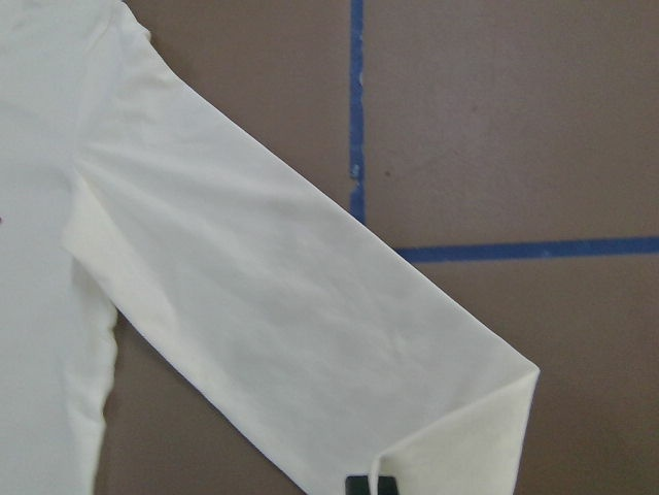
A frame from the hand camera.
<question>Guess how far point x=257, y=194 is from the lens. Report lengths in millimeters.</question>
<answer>Depth: 330 millimeters.</answer>
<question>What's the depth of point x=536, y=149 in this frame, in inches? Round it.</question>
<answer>I'd say 12 inches.</answer>
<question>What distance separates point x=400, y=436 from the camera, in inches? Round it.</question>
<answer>Roughly 10 inches.</answer>
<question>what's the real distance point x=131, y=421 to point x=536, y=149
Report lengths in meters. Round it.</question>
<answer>That's roughly 0.31 meters.</answer>
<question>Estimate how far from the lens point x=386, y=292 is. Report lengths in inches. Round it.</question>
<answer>It's 11 inches away.</answer>
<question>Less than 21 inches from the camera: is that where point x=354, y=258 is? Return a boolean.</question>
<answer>True</answer>
